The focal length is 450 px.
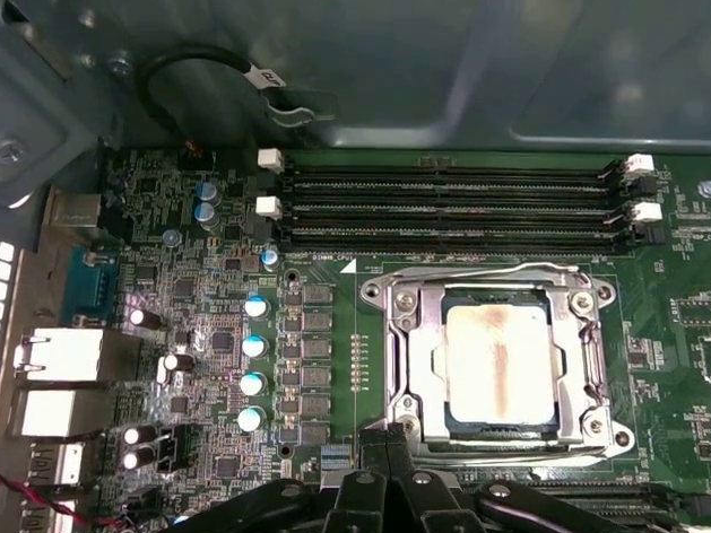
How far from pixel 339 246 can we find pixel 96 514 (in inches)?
5.16

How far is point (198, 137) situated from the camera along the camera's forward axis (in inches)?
7.27

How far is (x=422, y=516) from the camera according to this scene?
8.6 centimetres

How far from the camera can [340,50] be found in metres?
0.143

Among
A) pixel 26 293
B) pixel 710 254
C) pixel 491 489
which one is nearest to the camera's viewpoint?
pixel 491 489

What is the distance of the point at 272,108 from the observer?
169mm

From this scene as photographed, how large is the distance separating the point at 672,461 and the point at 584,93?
14.0 cm

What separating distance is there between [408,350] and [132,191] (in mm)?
131

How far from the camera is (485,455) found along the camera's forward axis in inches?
6.39

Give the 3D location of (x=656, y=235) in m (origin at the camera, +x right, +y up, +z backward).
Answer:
(0.113, 0.012, -0.168)

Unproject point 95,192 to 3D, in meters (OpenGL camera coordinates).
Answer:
(-0.107, 0.030, -0.183)

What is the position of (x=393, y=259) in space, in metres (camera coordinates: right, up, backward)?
(0.015, 0.003, -0.182)

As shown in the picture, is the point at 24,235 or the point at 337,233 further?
the point at 337,233

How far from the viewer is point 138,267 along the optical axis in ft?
0.587

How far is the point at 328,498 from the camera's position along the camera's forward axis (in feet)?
0.343

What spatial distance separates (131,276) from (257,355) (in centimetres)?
6.2

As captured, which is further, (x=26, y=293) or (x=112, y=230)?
(x=112, y=230)

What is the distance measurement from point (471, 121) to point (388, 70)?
0.045 m

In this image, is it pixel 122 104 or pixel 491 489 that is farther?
pixel 122 104

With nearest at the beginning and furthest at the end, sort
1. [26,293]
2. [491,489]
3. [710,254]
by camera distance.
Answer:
[491,489] → [26,293] → [710,254]

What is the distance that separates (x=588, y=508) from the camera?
159mm

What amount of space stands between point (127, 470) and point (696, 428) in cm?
21.3

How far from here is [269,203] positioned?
16.7 cm
